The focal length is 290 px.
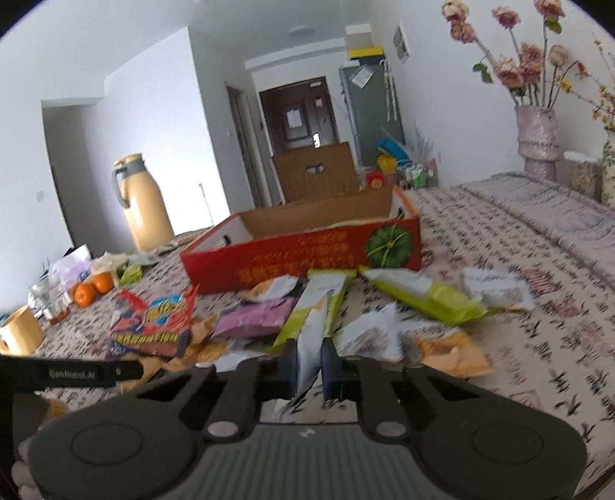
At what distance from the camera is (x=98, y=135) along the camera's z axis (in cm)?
253.8

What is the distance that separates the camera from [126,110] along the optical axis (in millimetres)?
2401

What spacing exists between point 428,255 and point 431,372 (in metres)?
0.321

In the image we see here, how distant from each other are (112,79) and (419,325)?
13.175 feet

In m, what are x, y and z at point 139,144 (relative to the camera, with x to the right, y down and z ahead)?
(-1.930, -1.519, 2.593)

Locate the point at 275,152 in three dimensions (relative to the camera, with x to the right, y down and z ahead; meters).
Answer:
(-0.578, -2.159, 4.600)

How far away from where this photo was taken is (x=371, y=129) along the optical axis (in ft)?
9.133

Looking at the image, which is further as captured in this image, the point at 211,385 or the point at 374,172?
the point at 374,172

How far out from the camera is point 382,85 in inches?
98.84

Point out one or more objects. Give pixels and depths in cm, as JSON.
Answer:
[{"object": "table", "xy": [538, 346], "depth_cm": 17.5}, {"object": "white snack packet", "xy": [313, 339], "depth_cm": 13.6}, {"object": "red box", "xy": [308, 258], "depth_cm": 35.1}]

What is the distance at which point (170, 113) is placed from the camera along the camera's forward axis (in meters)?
2.429

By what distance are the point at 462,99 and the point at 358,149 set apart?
75.94 inches

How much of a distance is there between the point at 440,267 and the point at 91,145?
13.480 feet

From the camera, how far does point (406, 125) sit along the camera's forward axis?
2504 mm

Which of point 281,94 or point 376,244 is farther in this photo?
point 281,94

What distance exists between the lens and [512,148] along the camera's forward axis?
80.5 centimetres

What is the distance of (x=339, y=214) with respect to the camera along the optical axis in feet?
1.783

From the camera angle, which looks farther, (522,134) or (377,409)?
(522,134)
